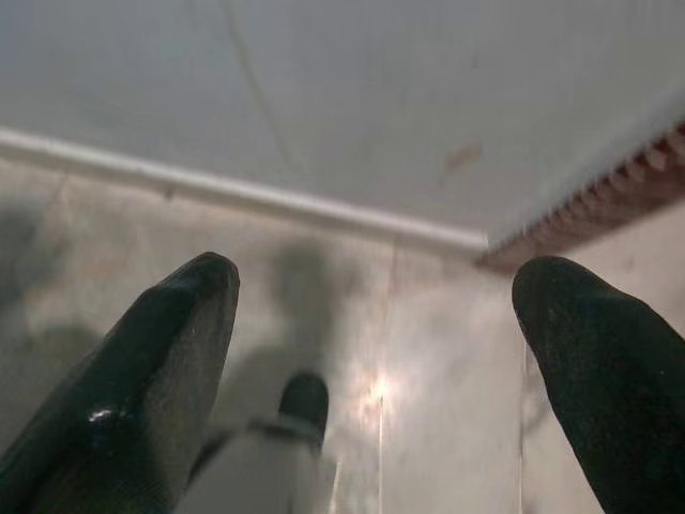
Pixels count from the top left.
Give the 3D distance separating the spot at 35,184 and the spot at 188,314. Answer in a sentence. Taking depth into account, the spot at 35,184 and the spot at 188,314 are 71.0 cm apart.
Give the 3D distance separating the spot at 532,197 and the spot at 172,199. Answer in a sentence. Taking depth into account, the spot at 532,197 and the spot at 172,199 are 48.5 cm apart.
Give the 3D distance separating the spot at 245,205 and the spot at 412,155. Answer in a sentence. Taking depth into account, the spot at 245,205 and the spot at 412,155 are 30.3 cm apart.
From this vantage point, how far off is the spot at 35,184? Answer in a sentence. Looking through the camera, the spot at 35,184 is about 63.2 cm away.
